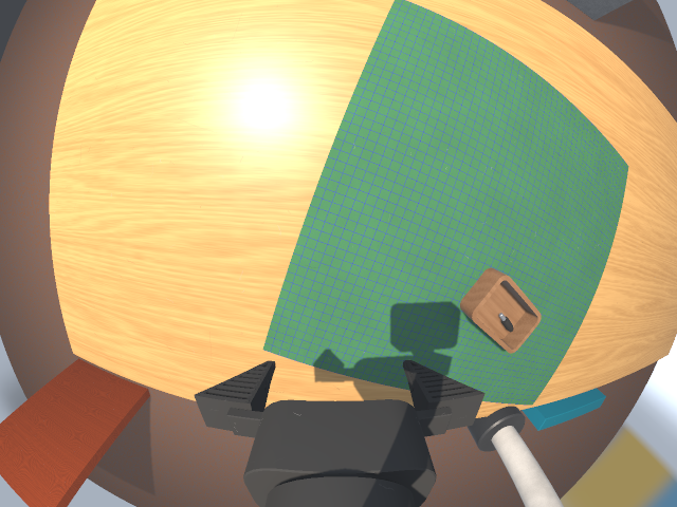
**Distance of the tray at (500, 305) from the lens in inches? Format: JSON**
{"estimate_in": 10.8}

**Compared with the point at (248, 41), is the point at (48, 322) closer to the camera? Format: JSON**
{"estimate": false}

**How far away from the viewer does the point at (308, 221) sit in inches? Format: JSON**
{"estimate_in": 10.0}

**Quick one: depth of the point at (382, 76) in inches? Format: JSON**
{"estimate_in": 8.9}

